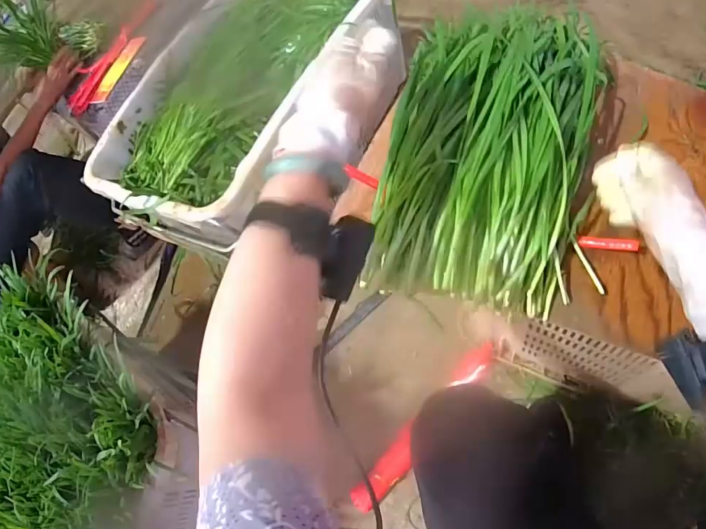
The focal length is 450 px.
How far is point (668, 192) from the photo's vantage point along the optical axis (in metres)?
0.265

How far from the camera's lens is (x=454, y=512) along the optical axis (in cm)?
42.5

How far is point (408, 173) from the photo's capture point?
453 mm

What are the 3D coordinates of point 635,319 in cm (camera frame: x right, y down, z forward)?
(28.1, 5.7, 38.1)

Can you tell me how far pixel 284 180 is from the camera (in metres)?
0.327

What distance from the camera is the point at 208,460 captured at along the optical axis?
0.808ft

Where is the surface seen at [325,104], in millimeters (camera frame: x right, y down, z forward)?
(-26, -125, 339)

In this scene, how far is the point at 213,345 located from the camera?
285mm

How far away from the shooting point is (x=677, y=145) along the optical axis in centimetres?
42.9

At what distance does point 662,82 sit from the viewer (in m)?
0.468

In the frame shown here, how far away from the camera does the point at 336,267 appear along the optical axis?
1.167ft

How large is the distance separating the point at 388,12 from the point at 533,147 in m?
0.587

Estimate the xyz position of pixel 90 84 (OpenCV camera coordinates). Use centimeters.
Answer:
(-67.8, -42.3, 89.3)
